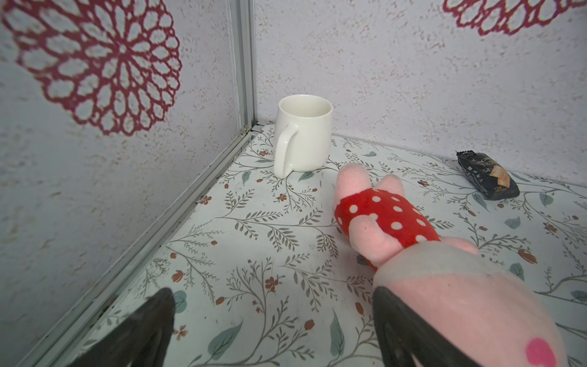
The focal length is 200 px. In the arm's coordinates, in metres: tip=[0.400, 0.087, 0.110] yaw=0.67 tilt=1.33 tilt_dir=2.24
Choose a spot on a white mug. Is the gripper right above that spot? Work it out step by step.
White mug: at (303, 133)
Spot straight below the gripper: (280, 356)
Gap right in the image ≈ 0.033 m
Gap up in the image ≈ 0.212 m
Image right, in the arm's axes = (cos(yaw), sin(yaw)) = (cos(0.67), sin(0.67)) = (0.784, 0.621)
Image up, in the arm's axes = (-sin(yaw), cos(yaw)) = (-0.621, 0.784)
Move = gap right × image right + gap up × image up = 0.033 × (0.784, 0.621) + 0.212 × (-0.621, 0.784) = (-0.106, 0.187) m
Target = tip + move = (0.400, 0.087) + (-0.106, 0.187) = (0.294, 0.274) m
Distance to move = √((-0.106)² + 0.187²) = 0.215 m
Lined up (within 0.02 m)? 0.215 ≥ 0.02, so no
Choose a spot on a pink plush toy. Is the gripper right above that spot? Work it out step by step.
Pink plush toy: at (387, 219)
Spot straight below the gripper: (280, 356)
Gap right in the image ≈ 0.096 m
Gap up in the image ≈ 0.077 m
Image right, in the arm's axes = (cos(yaw), sin(yaw)) = (cos(0.67), sin(0.67)) = (0.784, 0.621)
Image up, in the arm's axes = (-sin(yaw), cos(yaw)) = (-0.621, 0.784)
Move = gap right × image right + gap up × image up = 0.096 × (0.784, 0.621) + 0.077 × (-0.621, 0.784) = (0.027, 0.120) m
Target = tip + move = (0.400, 0.087) + (0.027, 0.120) = (0.427, 0.207) m
Distance to move = √(0.027² + 0.120²) = 0.123 m
Lined up (within 0.02 m)? 0.123 ≥ 0.02, so no
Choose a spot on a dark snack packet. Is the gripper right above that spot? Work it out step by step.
Dark snack packet: at (485, 174)
Spot straight below the gripper: (280, 356)
Gap right in the image ≈ 0.294 m
Gap up in the image ≈ 0.186 m
Image right, in the arm's axes = (cos(yaw), sin(yaw)) = (cos(0.67), sin(0.67)) = (0.784, 0.621)
Image up, in the arm's axes = (-sin(yaw), cos(yaw)) = (-0.621, 0.784)
Move = gap right × image right + gap up × image up = 0.294 × (0.784, 0.621) + 0.186 × (-0.621, 0.784) = (0.115, 0.328) m
Target = tip + move = (0.400, 0.087) + (0.115, 0.328) = (0.515, 0.415) m
Distance to move = √(0.115² + 0.328²) = 0.348 m
Lined up (within 0.02 m)? 0.348 ≥ 0.02, so no
